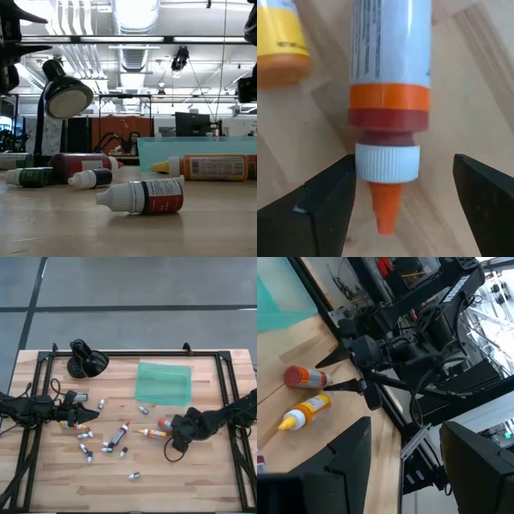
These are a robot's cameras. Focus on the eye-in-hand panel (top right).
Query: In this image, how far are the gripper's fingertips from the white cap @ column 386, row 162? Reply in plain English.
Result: The white cap @ column 386, row 162 is located 2.2 cm from the end effector's fingertips.
